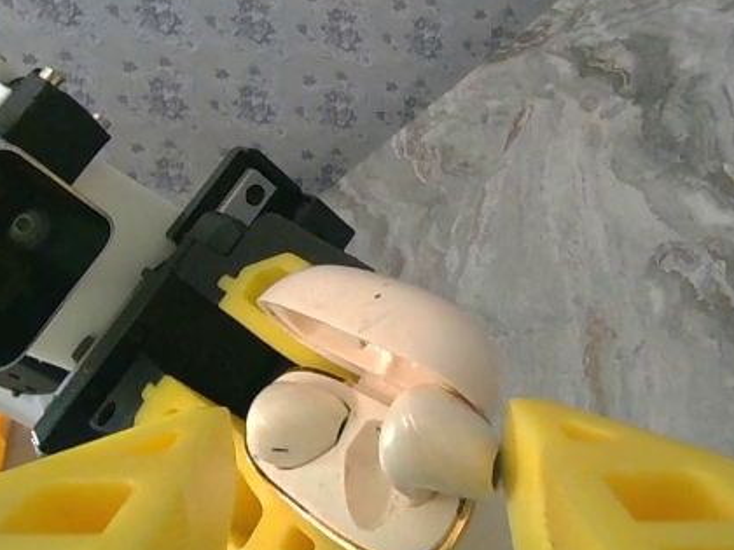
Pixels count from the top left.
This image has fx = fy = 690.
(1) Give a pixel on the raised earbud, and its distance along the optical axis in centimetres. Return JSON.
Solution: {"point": [437, 439], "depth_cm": 9.5}
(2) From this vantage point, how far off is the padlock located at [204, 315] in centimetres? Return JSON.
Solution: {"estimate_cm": null}
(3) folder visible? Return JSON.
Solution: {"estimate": false}
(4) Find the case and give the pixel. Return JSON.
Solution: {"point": [376, 535]}
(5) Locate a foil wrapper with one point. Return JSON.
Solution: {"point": null}
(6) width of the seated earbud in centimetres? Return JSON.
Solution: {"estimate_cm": 1.6}
